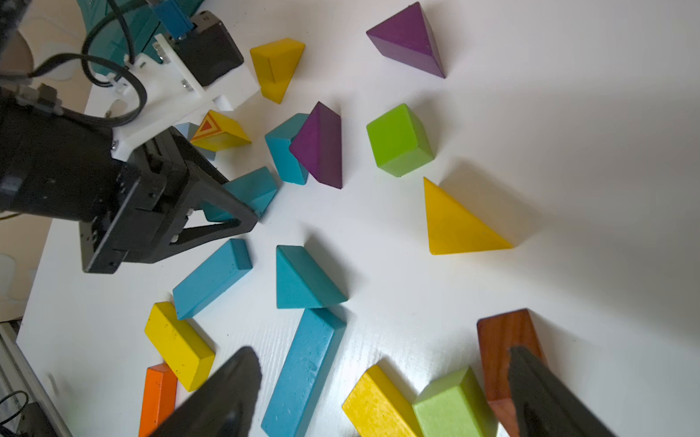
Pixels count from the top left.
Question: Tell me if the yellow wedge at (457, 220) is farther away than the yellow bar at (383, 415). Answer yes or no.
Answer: No

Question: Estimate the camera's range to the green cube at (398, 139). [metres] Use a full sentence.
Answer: Relative to the camera, the green cube at (398, 139) sits at a depth of 0.178 m.

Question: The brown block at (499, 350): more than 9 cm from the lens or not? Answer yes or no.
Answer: Yes

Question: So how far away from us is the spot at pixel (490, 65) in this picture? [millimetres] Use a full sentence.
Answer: Along the camera's viewing axis, the spot at pixel (490, 65) is 181 mm out.

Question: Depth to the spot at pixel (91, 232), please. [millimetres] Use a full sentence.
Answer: From where the picture was taken, the spot at pixel (91, 232) is about 191 mm away.

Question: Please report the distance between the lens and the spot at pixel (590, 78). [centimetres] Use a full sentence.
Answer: The camera is separated from the spot at pixel (590, 78) by 15.1 cm.

